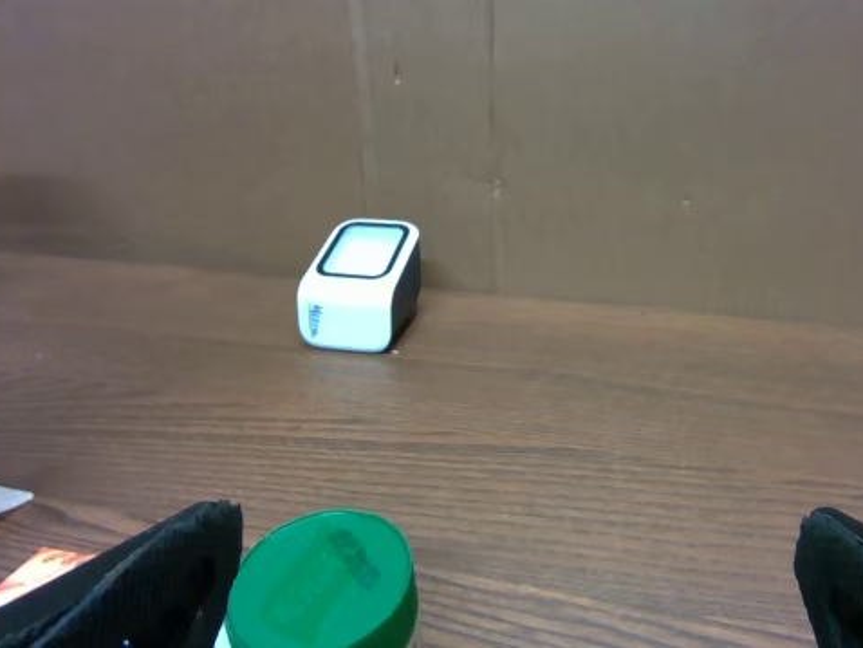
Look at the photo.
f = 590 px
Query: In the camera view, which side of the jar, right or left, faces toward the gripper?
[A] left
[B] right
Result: [B]
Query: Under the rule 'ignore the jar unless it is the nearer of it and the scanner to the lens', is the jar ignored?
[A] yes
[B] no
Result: [B]
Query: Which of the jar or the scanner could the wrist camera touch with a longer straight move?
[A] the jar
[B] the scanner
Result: [B]
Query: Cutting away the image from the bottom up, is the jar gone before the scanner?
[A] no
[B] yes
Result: [B]
